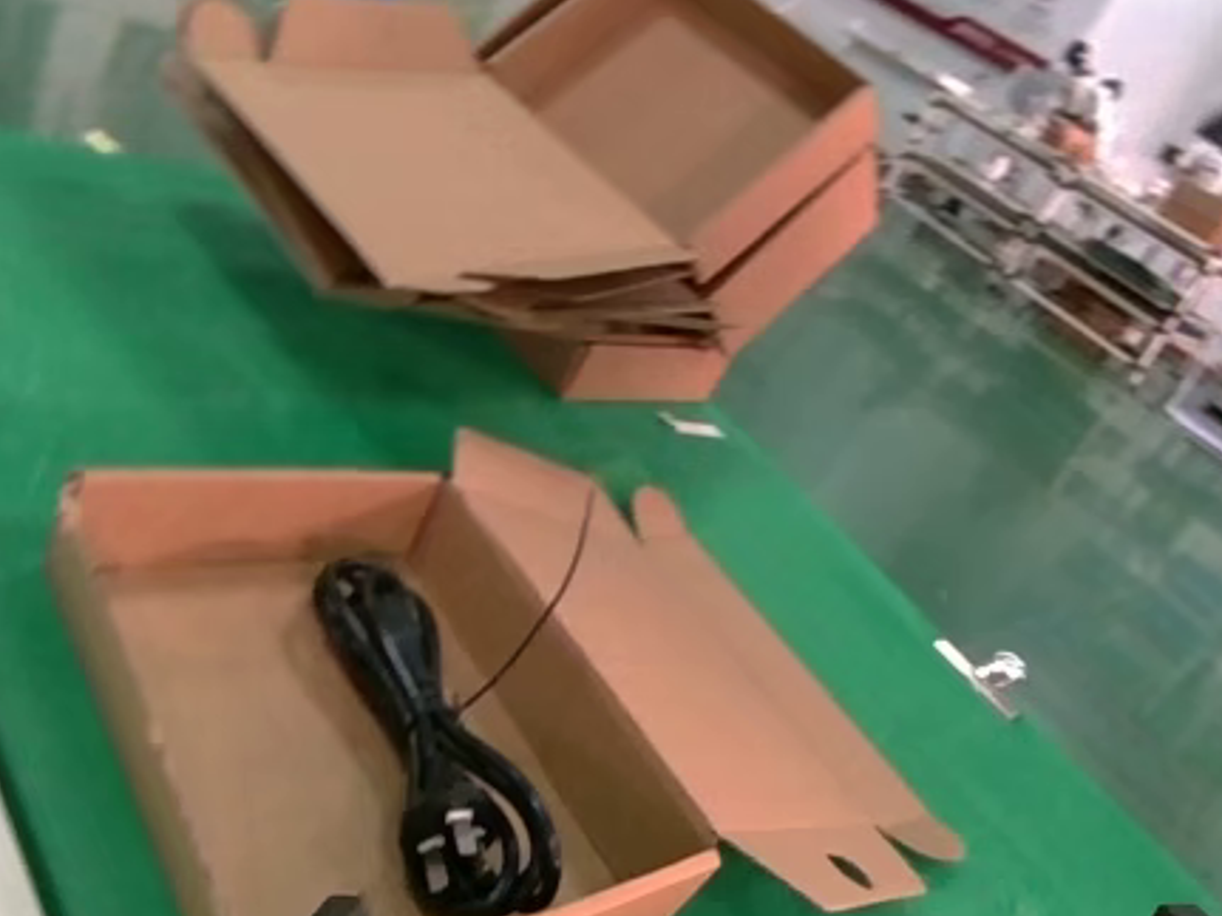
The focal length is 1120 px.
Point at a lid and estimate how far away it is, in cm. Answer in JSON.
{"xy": [761, 775], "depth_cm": 54.6}
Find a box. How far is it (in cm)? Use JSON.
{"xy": [673, 733], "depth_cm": 51.4}
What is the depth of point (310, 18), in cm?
73.4
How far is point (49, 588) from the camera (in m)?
0.465
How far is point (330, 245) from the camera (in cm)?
65.0
